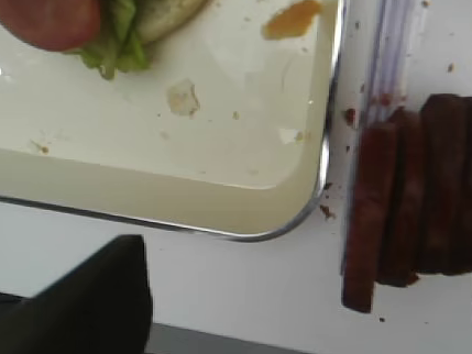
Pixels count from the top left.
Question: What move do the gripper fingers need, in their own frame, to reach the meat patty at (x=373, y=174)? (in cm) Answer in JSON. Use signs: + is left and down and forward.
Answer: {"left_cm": -1.6, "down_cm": -1.1, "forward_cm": 3.0}

